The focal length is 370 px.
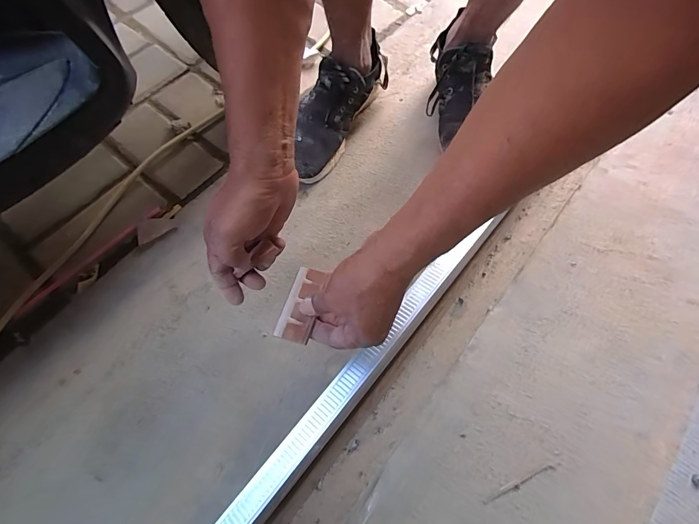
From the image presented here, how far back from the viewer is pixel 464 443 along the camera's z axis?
1.186 feet

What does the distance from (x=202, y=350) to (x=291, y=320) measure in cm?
17.5

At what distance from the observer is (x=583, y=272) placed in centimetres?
43.1

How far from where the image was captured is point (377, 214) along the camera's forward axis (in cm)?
57.4

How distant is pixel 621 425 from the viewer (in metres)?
0.331

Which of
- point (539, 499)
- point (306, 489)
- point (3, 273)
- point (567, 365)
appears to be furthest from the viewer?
point (3, 273)

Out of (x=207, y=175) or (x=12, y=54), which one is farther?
(x=207, y=175)

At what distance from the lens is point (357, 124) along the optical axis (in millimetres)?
681

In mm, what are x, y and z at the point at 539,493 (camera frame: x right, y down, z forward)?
(163, 199, 318)

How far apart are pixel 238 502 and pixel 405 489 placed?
16.4cm

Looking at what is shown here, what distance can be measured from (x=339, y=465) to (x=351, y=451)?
0.020 meters

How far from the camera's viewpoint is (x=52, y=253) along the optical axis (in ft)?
1.846

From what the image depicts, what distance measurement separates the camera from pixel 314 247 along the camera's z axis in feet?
1.819

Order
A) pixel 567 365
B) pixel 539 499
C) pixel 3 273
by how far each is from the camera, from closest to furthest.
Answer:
1. pixel 539 499
2. pixel 567 365
3. pixel 3 273

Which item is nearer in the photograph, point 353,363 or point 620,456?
point 620,456

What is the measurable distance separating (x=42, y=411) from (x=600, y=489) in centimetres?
61.8

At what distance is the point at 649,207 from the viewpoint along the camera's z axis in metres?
0.461

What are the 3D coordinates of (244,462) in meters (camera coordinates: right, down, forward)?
(-0.114, 0.218, 0.403)

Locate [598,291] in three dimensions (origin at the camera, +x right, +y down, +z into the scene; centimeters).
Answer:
(27.6, 3.3, 41.2)

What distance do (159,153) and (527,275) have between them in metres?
0.596

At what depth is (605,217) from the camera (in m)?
0.470

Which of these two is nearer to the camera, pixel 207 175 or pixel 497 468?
pixel 497 468

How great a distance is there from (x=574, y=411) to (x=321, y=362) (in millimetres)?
266
